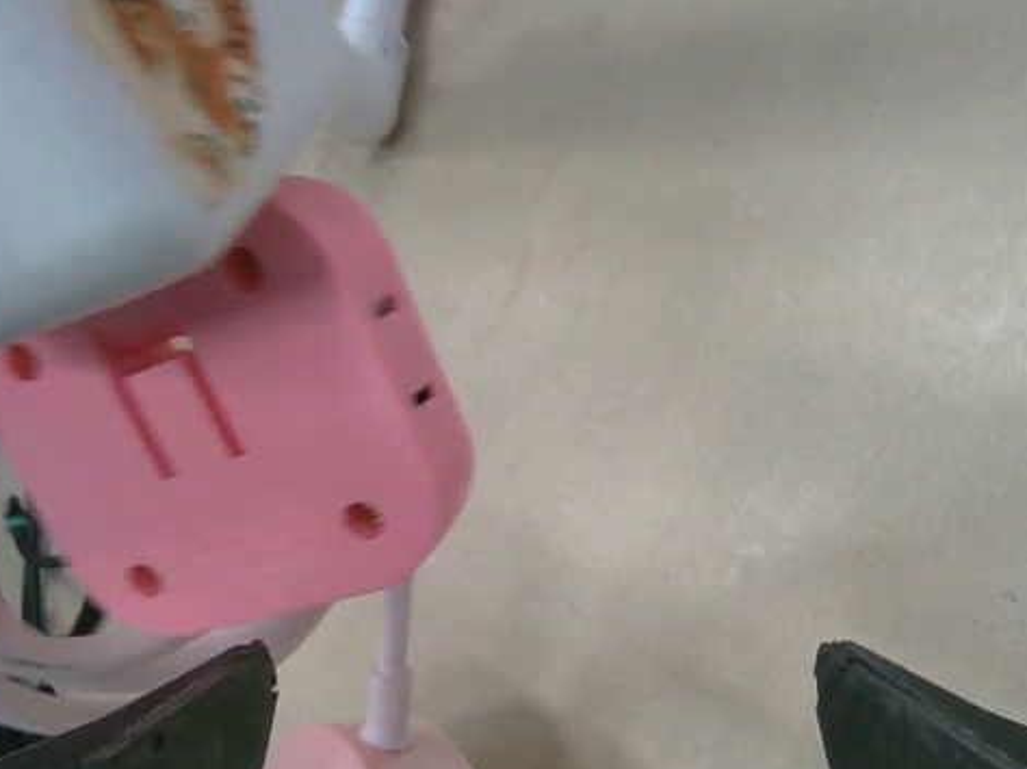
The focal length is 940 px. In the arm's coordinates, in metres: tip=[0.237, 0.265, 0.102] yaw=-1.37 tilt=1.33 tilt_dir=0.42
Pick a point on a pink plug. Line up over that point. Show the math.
Pink plug: pixel (224, 425)
Spot straight below the gripper: (544, 660)
Error right in the image ~ -0.008 m
Error up in the image ~ 0.022 m
Image right, in the arm's axes = (cos(yaw), sin(yaw)) = (cos(-1.37), sin(-1.37)) = (0.199, -0.980)
Image up, in the arm's axes = (-sin(yaw), cos(yaw)) = (0.980, 0.199)
Move = error right * image right + error up * image up = -0.008 * (0.199, -0.980) + 0.022 * (0.980, 0.199) = (0.020, 0.012) m
New position = tip + move = (0.237, 0.265) + (0.020, 0.012) = (0.257, 0.277) m
Length of the move = sqrt(0.020**2 + 0.012**2) = 0.023 m
Lined up already (within 0.02 m)? 0.023 >= 0.02, so no
